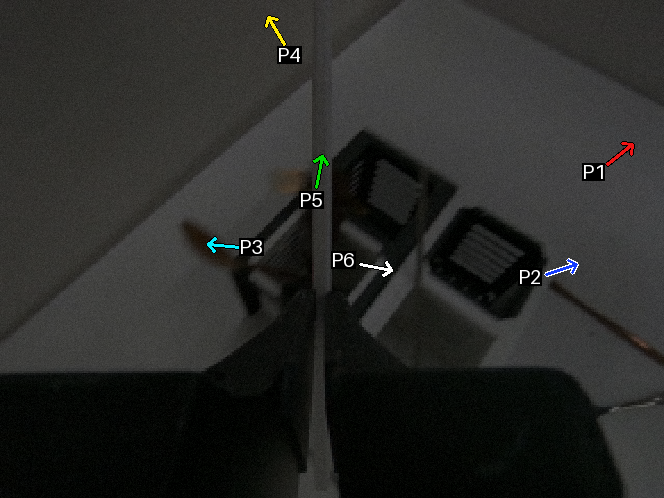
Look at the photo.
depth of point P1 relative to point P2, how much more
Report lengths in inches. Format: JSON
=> {"answer_in": 3.5}
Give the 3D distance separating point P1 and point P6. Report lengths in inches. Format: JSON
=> {"answer_in": 19.5}
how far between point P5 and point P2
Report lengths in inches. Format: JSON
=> {"answer_in": 18.8}
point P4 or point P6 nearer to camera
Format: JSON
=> {"answer": "point P6"}
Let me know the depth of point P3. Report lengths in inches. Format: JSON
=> {"answer_in": 10.8}
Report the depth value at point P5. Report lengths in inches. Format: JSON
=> {"answer_in": 4.9}
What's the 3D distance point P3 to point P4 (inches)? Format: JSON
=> {"answer_in": 12.6}
